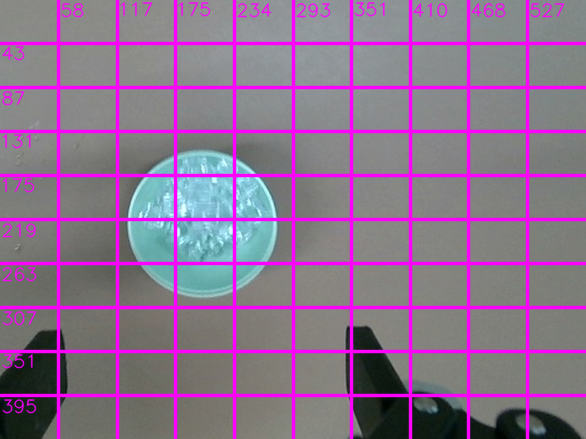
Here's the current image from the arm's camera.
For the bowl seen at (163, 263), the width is 0.137 metres.
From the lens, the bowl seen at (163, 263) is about 0.449 metres away.
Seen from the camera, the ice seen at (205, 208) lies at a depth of 0.454 metres.
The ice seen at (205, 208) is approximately 0.096 metres in width.
